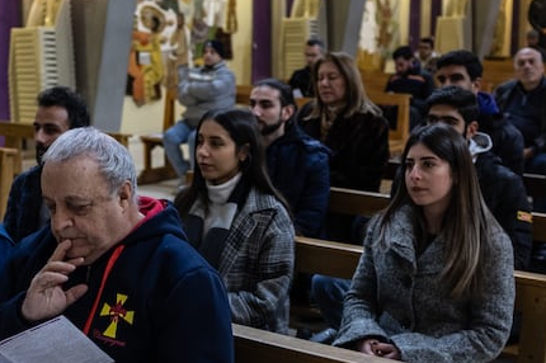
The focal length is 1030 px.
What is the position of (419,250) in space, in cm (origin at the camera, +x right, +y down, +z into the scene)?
(45, 21, 320)

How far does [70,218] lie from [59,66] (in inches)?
319

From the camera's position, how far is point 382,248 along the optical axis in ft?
10.7

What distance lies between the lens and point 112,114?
10.4m

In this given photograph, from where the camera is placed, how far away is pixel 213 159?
3.56 meters

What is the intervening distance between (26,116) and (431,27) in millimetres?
10720

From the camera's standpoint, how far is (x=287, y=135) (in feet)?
15.1

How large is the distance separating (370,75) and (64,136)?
32.6 ft

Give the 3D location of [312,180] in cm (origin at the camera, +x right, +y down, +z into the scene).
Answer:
(17, 0, 453)

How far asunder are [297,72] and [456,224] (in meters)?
6.11

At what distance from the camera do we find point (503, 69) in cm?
1404

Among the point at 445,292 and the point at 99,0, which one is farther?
the point at 99,0

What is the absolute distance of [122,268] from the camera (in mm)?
2284

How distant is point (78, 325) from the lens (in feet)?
7.54

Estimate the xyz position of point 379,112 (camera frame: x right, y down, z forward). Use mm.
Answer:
(546, -358, 5407)

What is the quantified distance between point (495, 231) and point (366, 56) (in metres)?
14.6

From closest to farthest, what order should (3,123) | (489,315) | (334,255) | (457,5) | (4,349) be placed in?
(4,349) < (489,315) < (334,255) < (3,123) < (457,5)

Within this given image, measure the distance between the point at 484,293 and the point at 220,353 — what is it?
45.0 inches

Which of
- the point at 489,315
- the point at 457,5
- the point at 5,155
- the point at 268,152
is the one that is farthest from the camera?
the point at 457,5

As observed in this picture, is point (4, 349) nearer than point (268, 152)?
Yes

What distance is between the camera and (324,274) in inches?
148

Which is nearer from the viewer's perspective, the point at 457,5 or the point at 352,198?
the point at 352,198

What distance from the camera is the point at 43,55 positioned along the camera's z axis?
9.98 metres
